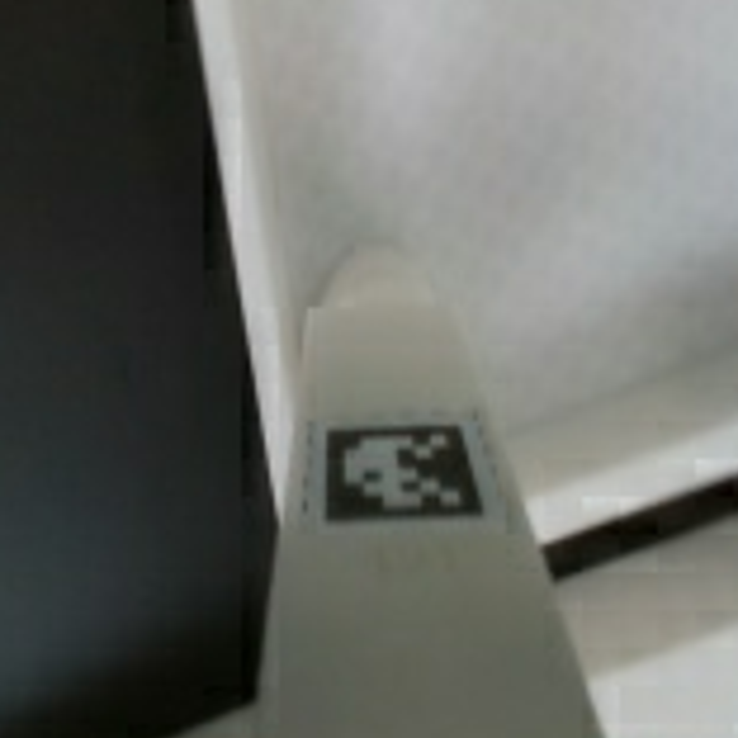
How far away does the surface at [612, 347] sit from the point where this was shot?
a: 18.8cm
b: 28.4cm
a
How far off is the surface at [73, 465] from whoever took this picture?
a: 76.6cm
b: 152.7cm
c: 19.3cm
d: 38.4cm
c
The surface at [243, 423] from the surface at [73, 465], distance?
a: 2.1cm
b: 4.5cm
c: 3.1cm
b
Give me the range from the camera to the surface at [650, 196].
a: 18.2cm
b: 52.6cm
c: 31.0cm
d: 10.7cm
a
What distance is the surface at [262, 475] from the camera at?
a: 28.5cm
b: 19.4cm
b
